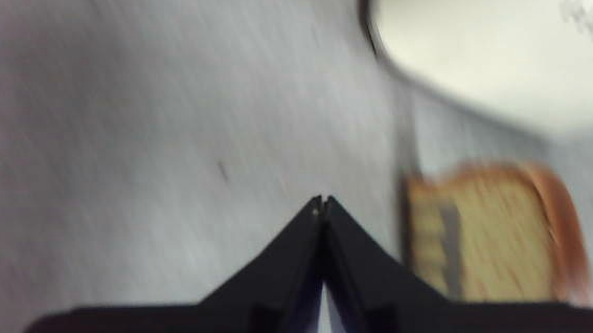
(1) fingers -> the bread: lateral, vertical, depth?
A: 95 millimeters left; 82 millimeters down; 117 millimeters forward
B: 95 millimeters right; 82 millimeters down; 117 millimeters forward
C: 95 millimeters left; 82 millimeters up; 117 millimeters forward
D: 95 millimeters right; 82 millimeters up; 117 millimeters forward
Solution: B
